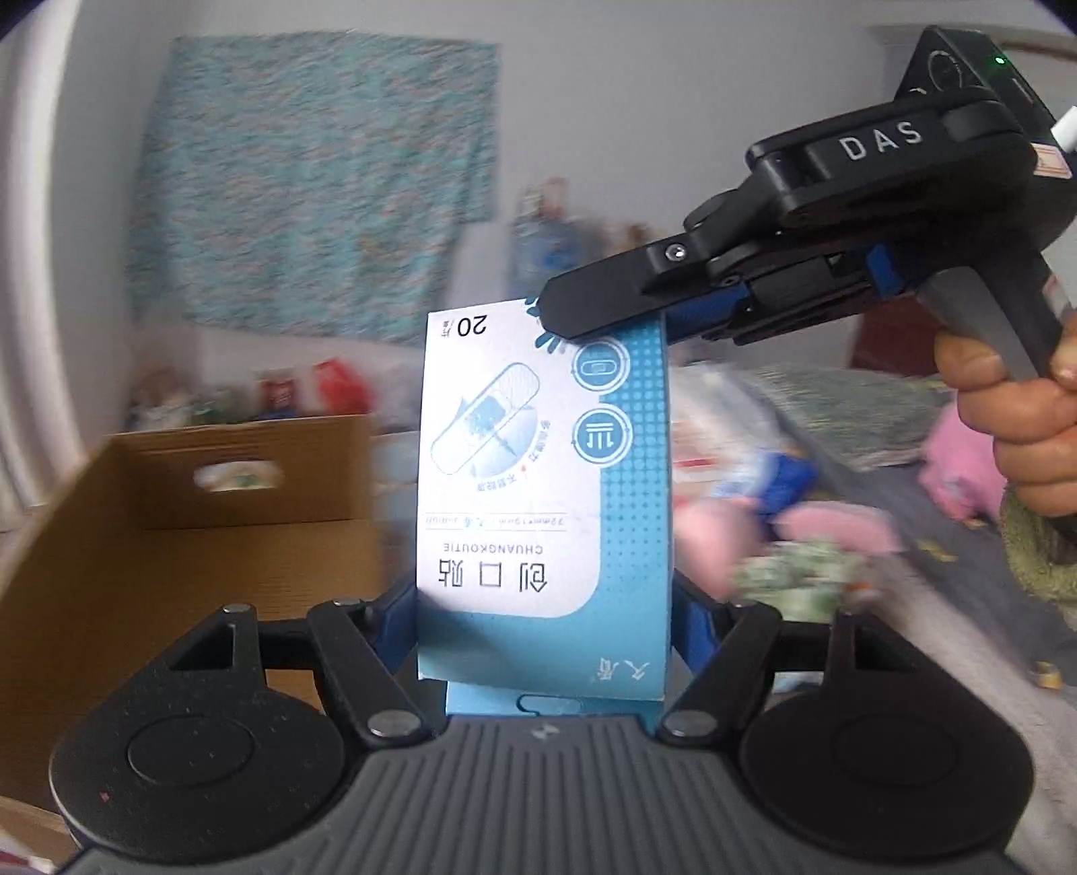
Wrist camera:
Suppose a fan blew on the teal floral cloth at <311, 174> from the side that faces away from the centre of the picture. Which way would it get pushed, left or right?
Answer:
right
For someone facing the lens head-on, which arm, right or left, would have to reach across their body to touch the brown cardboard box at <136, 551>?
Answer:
left
